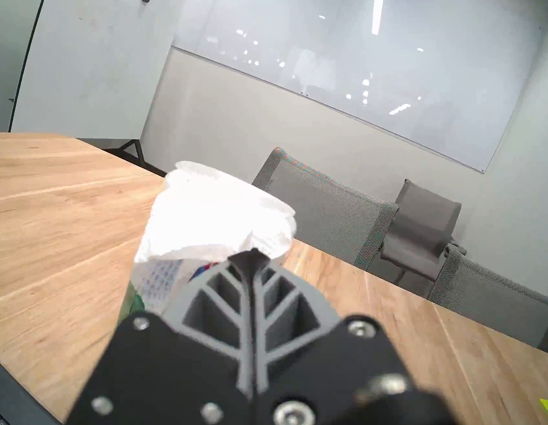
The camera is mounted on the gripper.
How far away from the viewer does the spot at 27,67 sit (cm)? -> about 139.8 cm
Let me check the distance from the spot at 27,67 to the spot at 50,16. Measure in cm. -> about 30.3 cm
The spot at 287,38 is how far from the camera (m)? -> about 2.315 m
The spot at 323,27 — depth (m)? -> about 2.246 m
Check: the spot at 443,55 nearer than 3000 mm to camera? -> yes
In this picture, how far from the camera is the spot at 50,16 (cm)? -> about 135.6 cm
